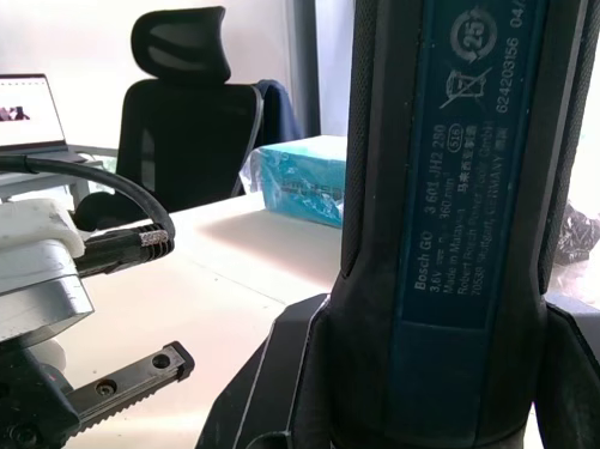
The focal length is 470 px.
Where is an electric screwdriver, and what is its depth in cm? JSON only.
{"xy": [459, 158], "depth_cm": 6.4}
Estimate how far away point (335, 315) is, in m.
0.079
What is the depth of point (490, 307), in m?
0.070
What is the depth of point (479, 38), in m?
0.060
